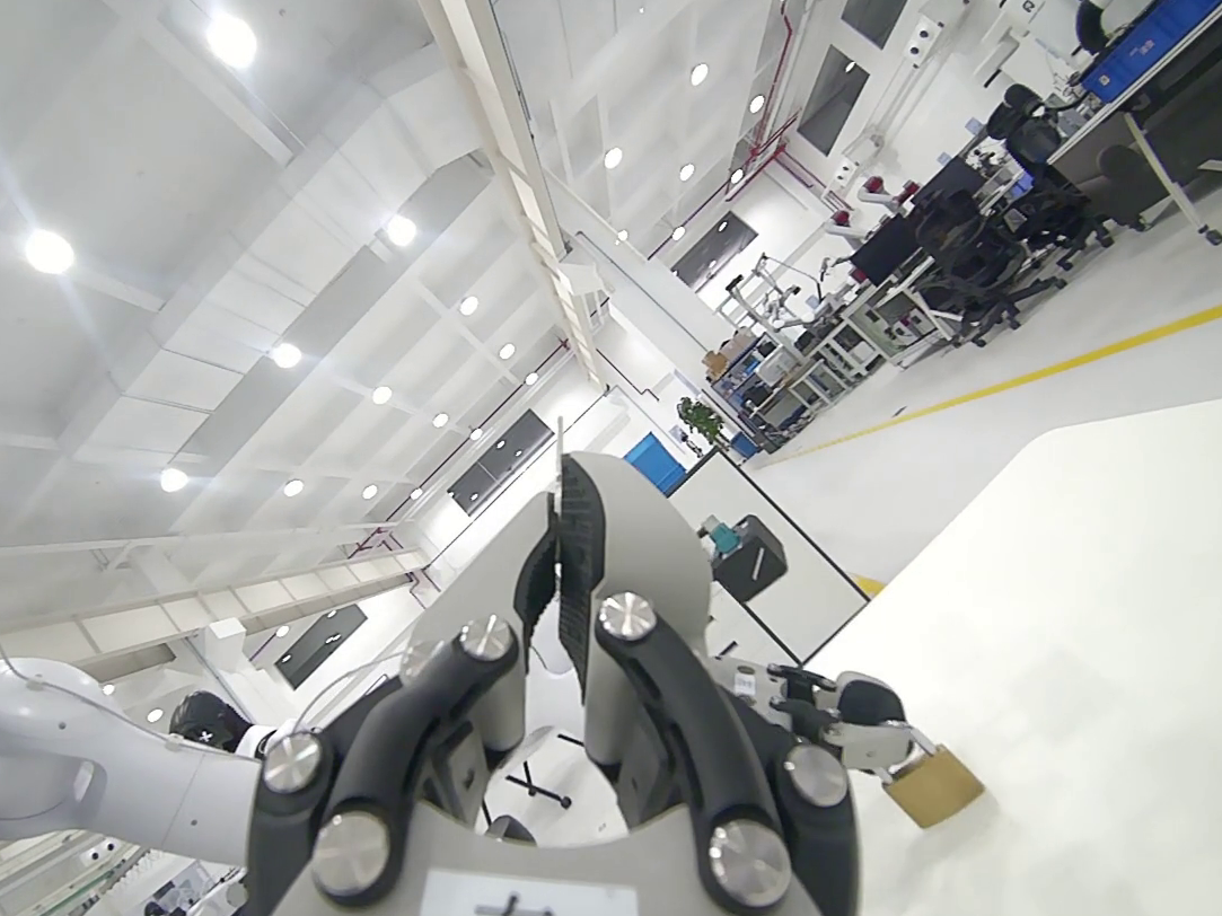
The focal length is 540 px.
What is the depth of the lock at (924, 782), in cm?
32.1
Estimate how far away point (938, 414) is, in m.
3.401
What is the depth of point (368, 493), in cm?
628.8
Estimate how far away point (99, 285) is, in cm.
266.8
